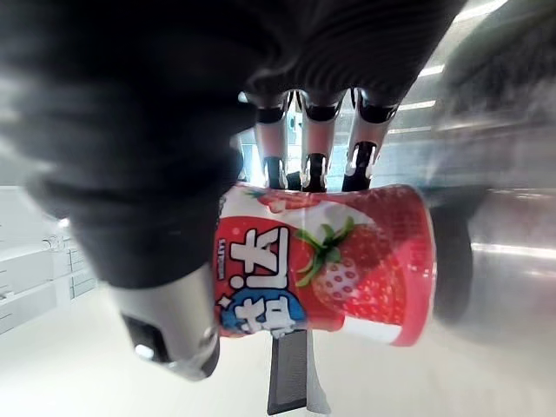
How far does point (347, 66) lie from the point of view of this shot?
Looks like 7.2 cm.
Let me know the depth of point (291, 88).
I'd estimate 8.1 cm.
What's the length of the vector from point (347, 66) to point (212, 235)?
That's roughly 5.9 cm.
Depth estimate for point (528, 96), please.
8.4 cm from the camera.
